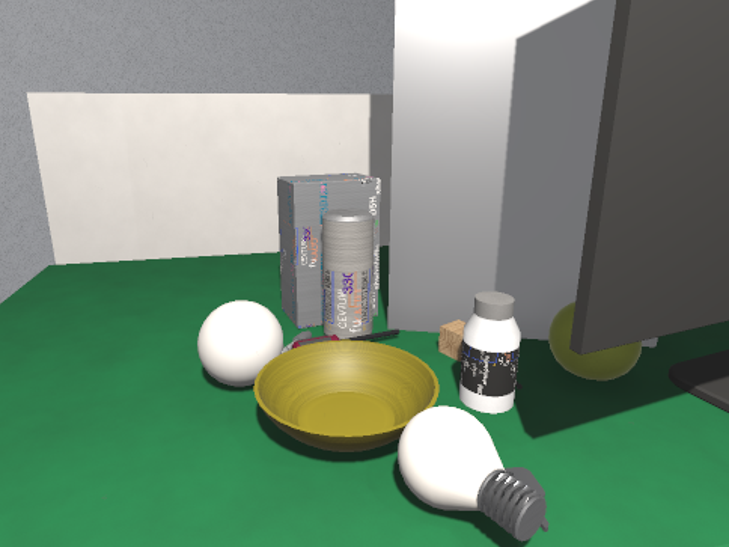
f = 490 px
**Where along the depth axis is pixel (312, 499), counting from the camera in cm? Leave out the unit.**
31.0

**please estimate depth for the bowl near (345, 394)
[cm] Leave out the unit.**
41.8

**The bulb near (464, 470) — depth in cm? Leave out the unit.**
27.6

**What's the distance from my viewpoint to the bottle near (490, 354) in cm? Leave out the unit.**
38.8

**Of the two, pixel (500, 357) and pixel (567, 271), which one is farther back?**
pixel (567, 271)

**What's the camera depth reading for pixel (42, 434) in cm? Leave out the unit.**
36.2

